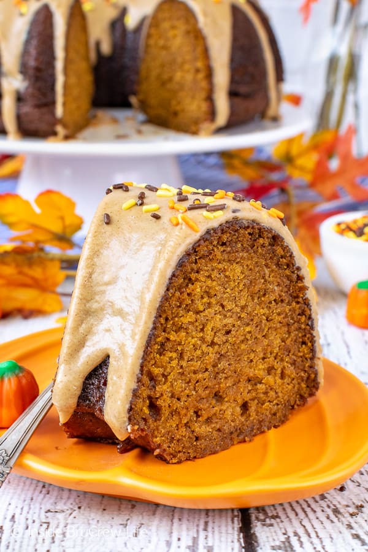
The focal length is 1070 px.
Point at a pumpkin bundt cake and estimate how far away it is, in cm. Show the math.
Location: (185, 325)
Edge pixels: (141, 445), (234, 195)
Span in the image = √((234 − 141)² + (445 − 195)²) = 267 px
Physical span ≈ 9.6 cm
Depth = focal length × physical span / span in the image = 1070 × 9.6 / 267 = 38.5 cm
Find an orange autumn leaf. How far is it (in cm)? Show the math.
Location: (304, 153)
Edge pixels: (284, 163), (337, 135)
Span in the image = √((337 − 284)² + (163 − 135)²) = 60 px
Physical span ≈ 4.0 cm
Depth = focal length × physical span / span in the image = 1070 × 4.0 / 60 = 71.3 cm
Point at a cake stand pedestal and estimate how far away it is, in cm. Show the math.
Location: (92, 176)
Edge pixels: (18, 183), (180, 170)
Span in the image = √((180 − 18)² + (183 − 170)²) = 163 px
Physical span ≈ 9.3 cm
Depth = focal length × physical span / span in the image = 1070 × 9.3 / 163 = 61.0 cm
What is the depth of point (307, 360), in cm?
41.7
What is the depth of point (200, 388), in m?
0.388
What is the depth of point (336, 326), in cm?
51.8
